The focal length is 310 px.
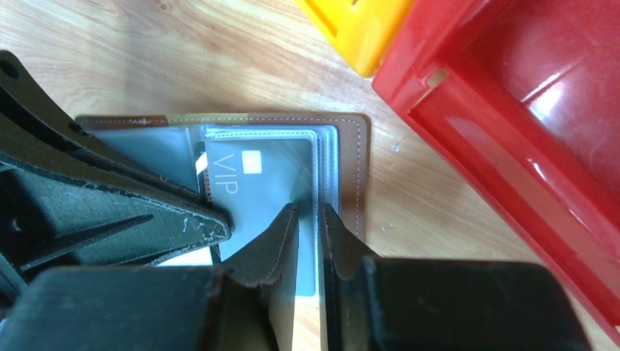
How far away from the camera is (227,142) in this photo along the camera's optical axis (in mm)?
148

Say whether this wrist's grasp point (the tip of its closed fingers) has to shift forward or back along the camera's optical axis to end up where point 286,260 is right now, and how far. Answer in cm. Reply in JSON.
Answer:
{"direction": "back", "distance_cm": 5.8}

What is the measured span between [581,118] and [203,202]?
155 millimetres

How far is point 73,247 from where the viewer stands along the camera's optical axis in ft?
0.415

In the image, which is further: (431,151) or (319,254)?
(319,254)

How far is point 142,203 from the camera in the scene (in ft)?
0.432

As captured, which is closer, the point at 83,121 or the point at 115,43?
the point at 83,121

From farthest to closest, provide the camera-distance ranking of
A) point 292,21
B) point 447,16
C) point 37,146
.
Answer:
point 292,21, point 37,146, point 447,16

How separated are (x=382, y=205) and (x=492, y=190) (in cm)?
5.9

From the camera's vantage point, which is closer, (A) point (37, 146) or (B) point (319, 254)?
(A) point (37, 146)

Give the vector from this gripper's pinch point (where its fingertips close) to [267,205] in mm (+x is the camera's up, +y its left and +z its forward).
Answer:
(2, 14, 5)

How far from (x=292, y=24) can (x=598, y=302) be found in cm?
14.5

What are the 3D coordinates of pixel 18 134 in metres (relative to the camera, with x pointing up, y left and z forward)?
(0.014, 0.105, 0.114)

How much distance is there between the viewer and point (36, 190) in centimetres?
12.0

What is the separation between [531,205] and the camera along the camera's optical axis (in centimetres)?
8.4

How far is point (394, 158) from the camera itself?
0.137m

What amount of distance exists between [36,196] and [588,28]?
0.201m

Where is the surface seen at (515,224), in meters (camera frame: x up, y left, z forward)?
(-0.015, -0.062, 0.092)

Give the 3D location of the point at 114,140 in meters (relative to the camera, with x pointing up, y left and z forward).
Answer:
(0.016, 0.092, 0.150)

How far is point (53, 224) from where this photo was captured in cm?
12.8

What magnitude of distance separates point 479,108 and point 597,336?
0.378 ft

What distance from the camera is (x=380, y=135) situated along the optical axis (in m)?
0.137

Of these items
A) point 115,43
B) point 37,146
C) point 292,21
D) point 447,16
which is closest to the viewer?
point 447,16

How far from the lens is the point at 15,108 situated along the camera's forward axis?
12.2 centimetres

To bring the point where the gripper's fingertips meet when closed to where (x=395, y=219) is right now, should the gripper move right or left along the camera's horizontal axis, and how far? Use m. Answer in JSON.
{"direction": "right", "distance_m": 0.047}

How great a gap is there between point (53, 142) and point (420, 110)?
0.143 m

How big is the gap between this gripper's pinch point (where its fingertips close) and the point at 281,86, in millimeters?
60
